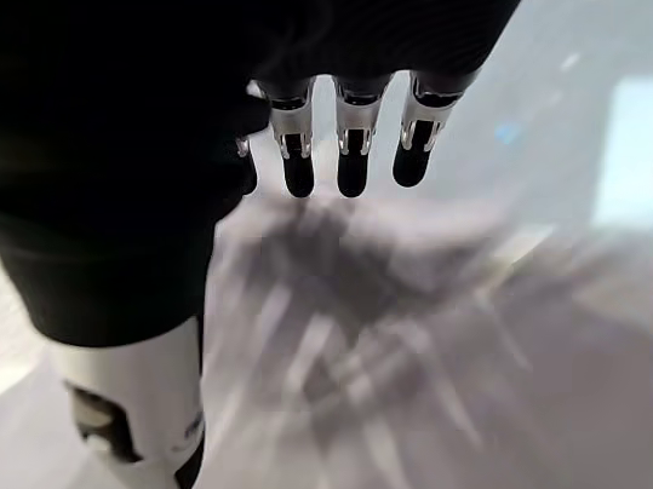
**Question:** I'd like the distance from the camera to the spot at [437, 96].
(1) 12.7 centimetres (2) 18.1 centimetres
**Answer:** (1) 12.7 centimetres

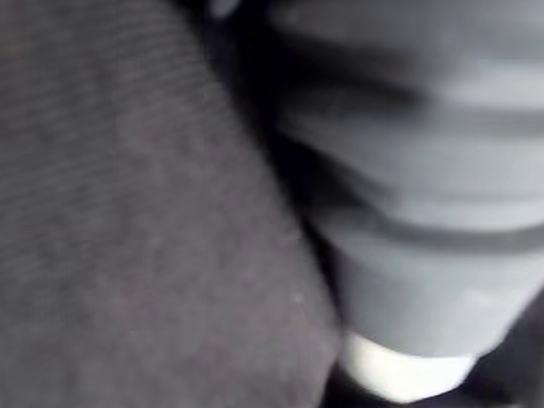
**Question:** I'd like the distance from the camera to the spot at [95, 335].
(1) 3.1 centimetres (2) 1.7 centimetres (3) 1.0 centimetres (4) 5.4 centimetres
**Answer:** (4) 5.4 centimetres

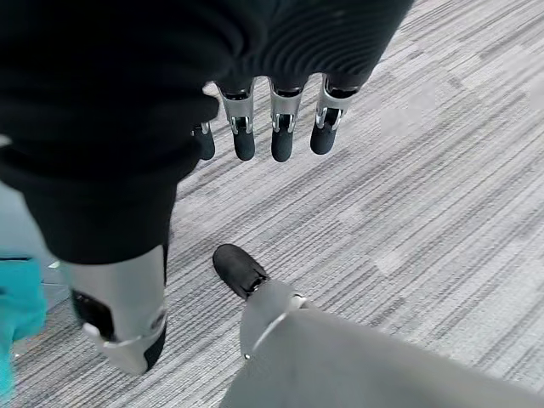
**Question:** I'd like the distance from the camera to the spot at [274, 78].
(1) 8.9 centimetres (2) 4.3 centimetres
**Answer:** (1) 8.9 centimetres

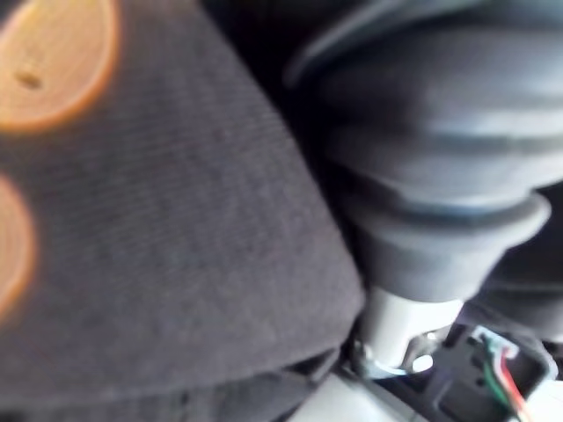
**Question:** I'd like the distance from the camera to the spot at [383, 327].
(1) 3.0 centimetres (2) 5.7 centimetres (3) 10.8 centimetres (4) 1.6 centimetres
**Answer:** (3) 10.8 centimetres

